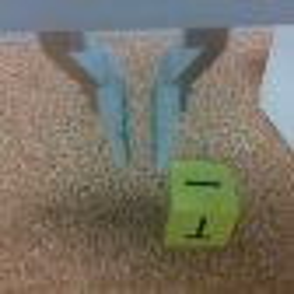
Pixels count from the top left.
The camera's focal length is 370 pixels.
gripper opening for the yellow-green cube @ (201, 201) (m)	0.036
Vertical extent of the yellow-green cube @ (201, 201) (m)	0.036
